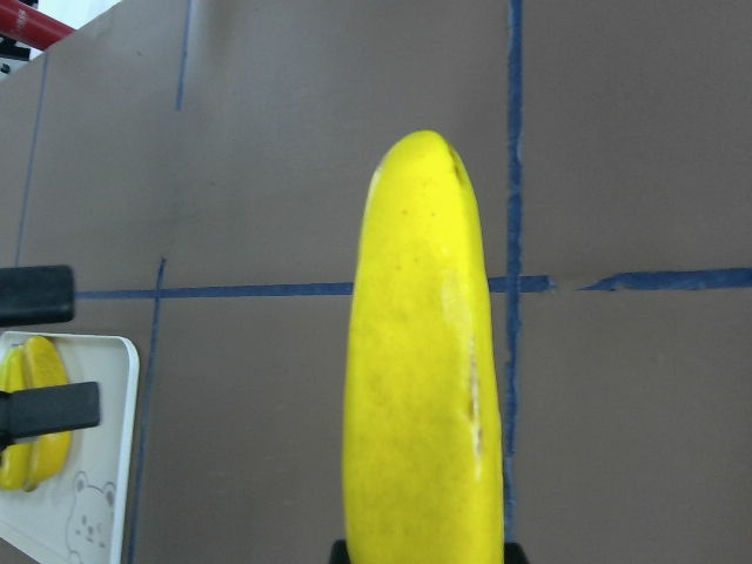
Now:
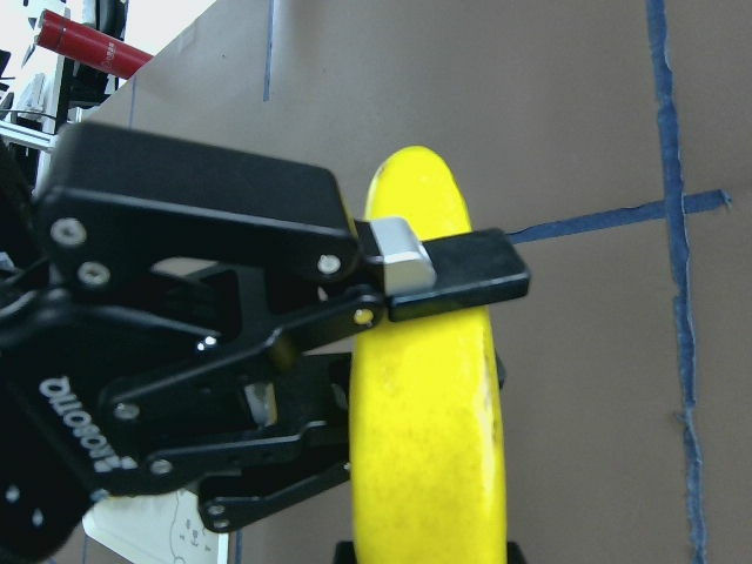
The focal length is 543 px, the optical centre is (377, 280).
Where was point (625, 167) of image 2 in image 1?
hidden
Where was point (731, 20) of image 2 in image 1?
[570, 129]
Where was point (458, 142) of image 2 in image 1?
[349, 191]
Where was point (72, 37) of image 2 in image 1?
out of view
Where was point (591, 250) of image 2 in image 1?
hidden
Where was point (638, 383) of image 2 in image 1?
hidden
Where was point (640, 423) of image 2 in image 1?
hidden
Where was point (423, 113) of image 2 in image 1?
[321, 156]
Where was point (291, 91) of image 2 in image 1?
[203, 106]
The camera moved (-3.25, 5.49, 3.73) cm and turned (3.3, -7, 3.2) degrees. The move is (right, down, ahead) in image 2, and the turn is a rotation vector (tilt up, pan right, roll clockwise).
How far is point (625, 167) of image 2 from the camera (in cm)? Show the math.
Match in image 1: hidden, so can't triangulate
Depth by eye: about 31.0 cm
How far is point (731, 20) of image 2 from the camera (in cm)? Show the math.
Match in image 1: (570, 129)
Lens distortion: small
With the camera's turn undone = (570, 129) rotated by (-3.3, 7, -3.2) degrees = (636, 143)
Shift in y = 143 - 20 = 123 px
Pixels from centre = 143 - 280 = -137 px
Depth = (focal length * move down - pixels from centre * move ahead) / shift = (543 * 5.49 - (-137) * 3.73) / 123 = (2981.07 - (-511.01)) / 123 = 3492.08 / 123 = 28.4 cm
